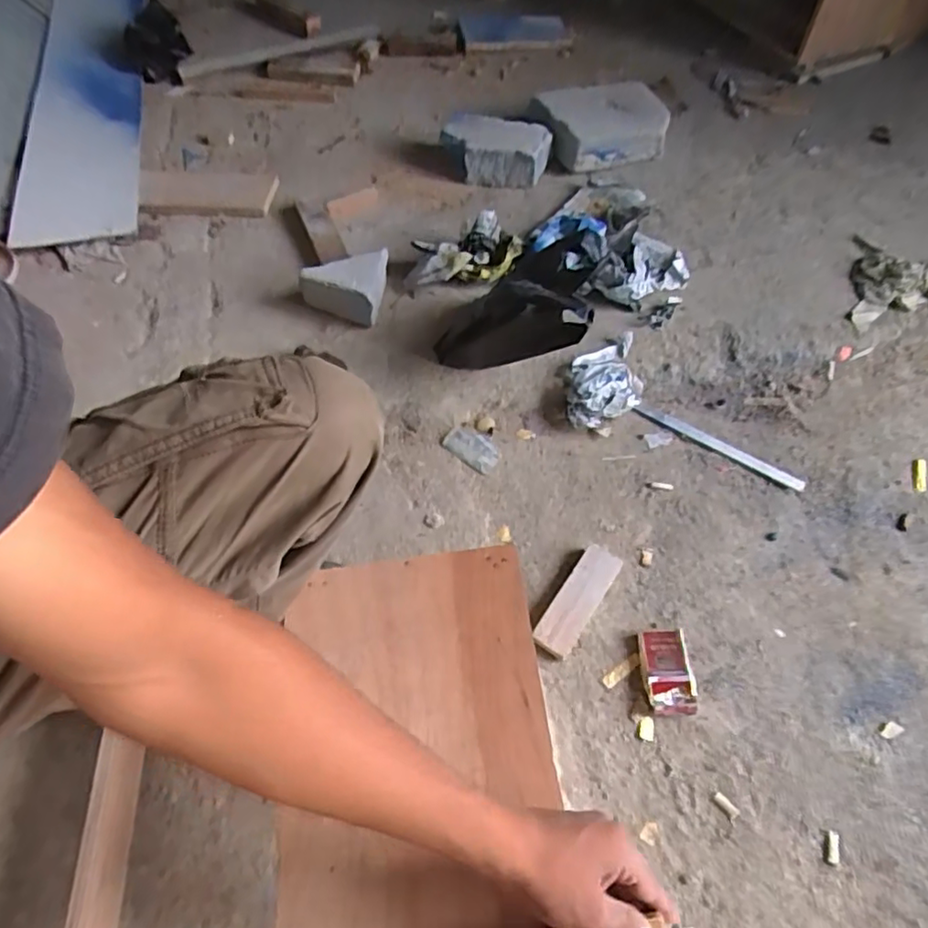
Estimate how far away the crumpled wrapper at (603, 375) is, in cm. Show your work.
Endpoints: (631, 332), (574, 427)
Physical span ≈ 17.3 cm
Span in pixels = sqrt((631 - 574)^2 + (427 - 332)^2) = 111 px
Focal length ≈ 620 px
Distance = focal length * physical span / span in pixels = 620 * 17.3 / 111 = 96.6 cm
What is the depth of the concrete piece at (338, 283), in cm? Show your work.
Endpoints: (298, 285), (386, 285)
Physical span ≈ 14.4 cm
Span in pixels = 386 - 298 = 88 px
Distance = focal length * physical span / span in pixels = 620 * 14.4 / 88 = 101.5 cm
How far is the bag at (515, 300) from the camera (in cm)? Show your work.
Endpoints: (434, 346), (586, 279)
Physical span ≈ 24.7 cm
Span in pixels = sqrt((586 - 434)^2 + (346 - 279)^2) = 166 px
Distance = focal length * physical span / span in pixels = 620 * 24.7 / 166 = 92.3 cm
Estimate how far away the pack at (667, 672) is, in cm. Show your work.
Endpoints: (659, 630), (675, 714)
Physical span ≈ 10.4 cm
Span in pixels = sqrt((675 - 659)^2 + (714 - 630)^2) = 86 px
Distance = focal length * physical span / span in pixels = 620 * 10.4 / 86 = 75.0 cm
